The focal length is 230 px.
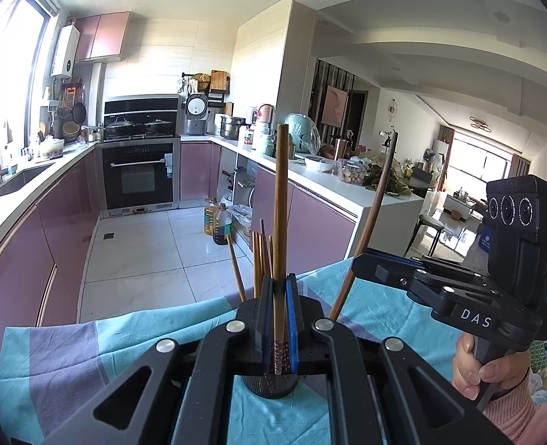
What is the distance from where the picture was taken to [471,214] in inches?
132.74

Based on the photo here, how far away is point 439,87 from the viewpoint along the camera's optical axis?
2.583 metres

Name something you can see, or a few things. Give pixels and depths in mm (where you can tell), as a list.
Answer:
- light brown chopstick (282, 213)
- oven (138, 176): 1970 mm
- black mesh holder (271, 385)

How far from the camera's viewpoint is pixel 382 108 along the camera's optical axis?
388.4 cm

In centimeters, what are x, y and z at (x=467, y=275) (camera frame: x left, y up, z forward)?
(-16.0, -4.3, 13.3)

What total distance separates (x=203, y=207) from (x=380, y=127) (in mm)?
3835

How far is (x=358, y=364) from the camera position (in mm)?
57

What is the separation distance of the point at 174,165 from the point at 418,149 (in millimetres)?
5661

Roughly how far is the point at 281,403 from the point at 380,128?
4.925 meters

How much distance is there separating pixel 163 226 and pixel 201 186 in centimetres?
64.8

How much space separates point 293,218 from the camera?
1.139m

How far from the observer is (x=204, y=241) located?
190.3cm

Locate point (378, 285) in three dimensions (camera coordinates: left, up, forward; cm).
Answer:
(-25.4, -15.3, 49.4)

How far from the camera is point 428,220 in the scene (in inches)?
74.16

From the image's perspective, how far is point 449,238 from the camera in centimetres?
320.9

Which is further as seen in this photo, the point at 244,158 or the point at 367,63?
the point at 367,63

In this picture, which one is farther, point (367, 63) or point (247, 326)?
point (367, 63)

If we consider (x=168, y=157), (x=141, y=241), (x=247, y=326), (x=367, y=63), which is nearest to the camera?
(x=247, y=326)
